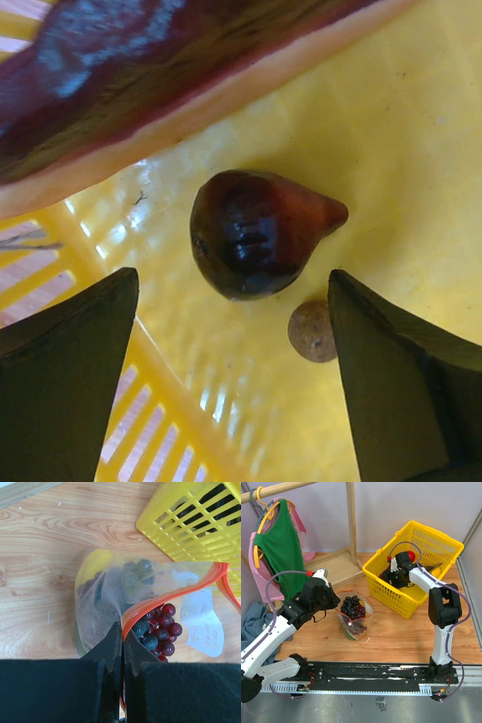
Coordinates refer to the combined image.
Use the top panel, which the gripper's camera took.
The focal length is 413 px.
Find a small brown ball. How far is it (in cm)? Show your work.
Position in the image: (312, 331)
Edge pixels: (304, 302), (316, 362)
Size in the image = √((316 - 304)² + (362 - 302)²) = 61 px
Physical size ≈ 2.6 cm
Distance = focal length · physical size / size in the image = 413 · 2.6 / 61 = 17.6 cm
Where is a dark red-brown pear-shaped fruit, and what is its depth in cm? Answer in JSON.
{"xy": [253, 233], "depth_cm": 13.7}
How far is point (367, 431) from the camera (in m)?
0.103
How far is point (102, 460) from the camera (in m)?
0.175
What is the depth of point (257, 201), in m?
0.138
